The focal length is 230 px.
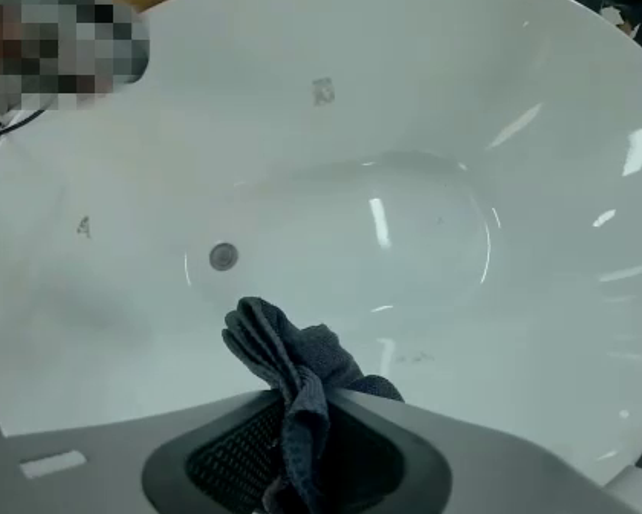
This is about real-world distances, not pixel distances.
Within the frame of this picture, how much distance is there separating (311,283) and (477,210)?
47.4 centimetres

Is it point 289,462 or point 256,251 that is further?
point 256,251

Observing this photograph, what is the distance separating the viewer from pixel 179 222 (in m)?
0.472

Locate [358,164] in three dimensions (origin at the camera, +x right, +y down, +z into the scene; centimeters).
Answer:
(9.9, -24.2, 58.6)

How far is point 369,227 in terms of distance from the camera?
1.807 feet

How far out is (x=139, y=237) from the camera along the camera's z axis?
39.3 cm

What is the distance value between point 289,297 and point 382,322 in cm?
20.3

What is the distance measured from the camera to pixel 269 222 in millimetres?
546

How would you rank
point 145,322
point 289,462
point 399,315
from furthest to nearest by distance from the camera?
point 399,315 > point 145,322 > point 289,462

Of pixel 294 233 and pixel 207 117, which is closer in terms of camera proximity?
pixel 207 117

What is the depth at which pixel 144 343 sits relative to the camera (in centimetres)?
33.6

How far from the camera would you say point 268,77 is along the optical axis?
375mm

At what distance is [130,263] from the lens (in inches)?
14.27

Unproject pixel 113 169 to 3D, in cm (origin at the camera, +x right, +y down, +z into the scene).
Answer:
(-37.2, -17.0, 31.9)

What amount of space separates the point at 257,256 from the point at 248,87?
35.2 cm

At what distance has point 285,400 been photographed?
0.299 ft

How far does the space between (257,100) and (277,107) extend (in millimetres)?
45

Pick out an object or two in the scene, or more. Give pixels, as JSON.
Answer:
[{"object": "dark cloth", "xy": [294, 364]}]
